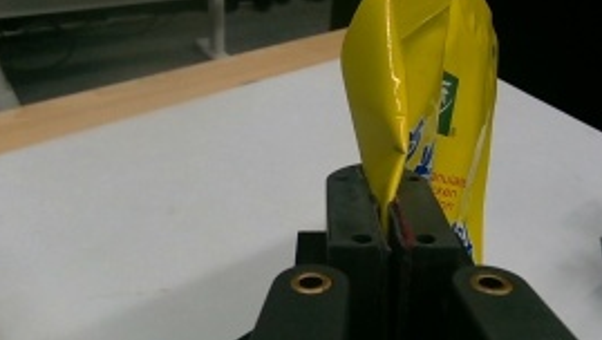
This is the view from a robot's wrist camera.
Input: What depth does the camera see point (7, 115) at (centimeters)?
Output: 44.4 cm.
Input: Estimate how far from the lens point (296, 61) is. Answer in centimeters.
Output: 56.9 cm.
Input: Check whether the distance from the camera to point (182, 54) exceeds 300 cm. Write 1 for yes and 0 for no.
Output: 0
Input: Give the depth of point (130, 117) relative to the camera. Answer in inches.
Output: 17.3 in.
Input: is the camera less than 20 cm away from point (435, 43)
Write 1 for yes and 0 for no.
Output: 1
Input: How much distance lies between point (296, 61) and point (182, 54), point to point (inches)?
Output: 53.9 in.
